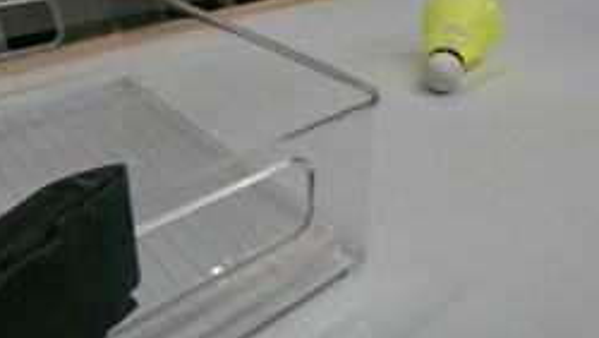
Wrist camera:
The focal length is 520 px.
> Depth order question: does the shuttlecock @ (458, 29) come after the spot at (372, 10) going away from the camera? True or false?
false
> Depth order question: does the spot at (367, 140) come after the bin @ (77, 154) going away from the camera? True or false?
false
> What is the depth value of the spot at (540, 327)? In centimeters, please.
19.0 centimeters
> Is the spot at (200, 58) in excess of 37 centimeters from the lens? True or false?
false
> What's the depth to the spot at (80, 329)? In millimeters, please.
77 millimeters
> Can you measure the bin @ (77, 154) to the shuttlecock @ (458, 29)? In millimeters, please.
259 millimeters
